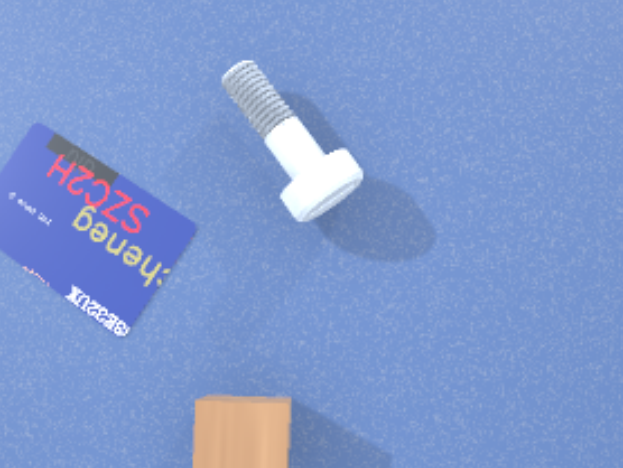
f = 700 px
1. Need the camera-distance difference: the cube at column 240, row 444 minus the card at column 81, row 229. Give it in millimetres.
-44
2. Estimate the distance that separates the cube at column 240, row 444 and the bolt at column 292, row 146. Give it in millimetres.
106
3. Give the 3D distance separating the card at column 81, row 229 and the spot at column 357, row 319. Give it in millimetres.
115
